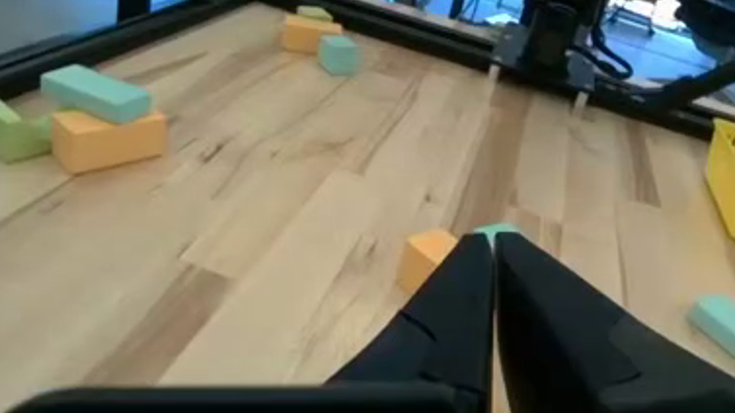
the green block at [12, 137] camera range - 376 mm
the green block at [12, 137] horizontal offset from tool tip - 264 mm left
